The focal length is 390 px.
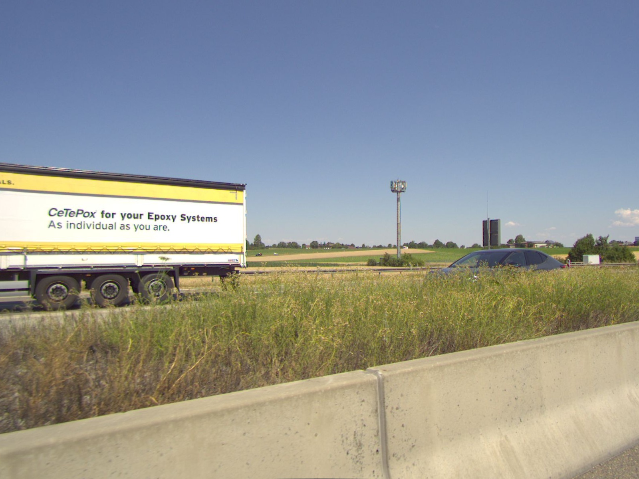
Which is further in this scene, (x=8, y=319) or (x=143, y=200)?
(x=143, y=200)

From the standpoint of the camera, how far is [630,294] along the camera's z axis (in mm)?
5056

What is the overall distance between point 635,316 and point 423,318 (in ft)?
7.85

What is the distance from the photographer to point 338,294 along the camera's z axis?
3759 millimetres

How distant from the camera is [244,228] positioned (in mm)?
14143

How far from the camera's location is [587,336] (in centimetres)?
314

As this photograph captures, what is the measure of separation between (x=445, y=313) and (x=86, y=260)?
1136 cm

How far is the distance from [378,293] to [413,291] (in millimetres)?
641

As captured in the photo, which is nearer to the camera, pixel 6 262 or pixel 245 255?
pixel 6 262

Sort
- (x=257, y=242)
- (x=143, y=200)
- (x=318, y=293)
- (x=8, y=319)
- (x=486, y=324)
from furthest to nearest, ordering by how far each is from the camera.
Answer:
1. (x=257, y=242)
2. (x=143, y=200)
3. (x=8, y=319)
4. (x=318, y=293)
5. (x=486, y=324)

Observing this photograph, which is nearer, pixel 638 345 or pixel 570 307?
pixel 638 345

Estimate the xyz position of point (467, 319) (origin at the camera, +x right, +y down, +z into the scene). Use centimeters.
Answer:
(121, 63, 320)

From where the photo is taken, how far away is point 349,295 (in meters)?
3.84

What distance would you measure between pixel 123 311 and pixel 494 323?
31.2 feet

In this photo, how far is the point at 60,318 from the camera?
9.00 metres

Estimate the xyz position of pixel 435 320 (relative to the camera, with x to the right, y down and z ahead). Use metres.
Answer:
(1.02, 0.68, 3.44)

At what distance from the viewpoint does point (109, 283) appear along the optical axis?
12110 mm

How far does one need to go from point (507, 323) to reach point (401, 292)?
133 centimetres

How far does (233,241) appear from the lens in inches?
547

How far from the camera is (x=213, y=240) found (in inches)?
533

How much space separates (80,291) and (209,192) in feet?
35.6

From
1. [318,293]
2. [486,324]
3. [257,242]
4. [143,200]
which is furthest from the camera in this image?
[257,242]

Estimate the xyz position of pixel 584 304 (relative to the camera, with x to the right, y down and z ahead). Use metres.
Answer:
(3.16, 0.75, 4.65)
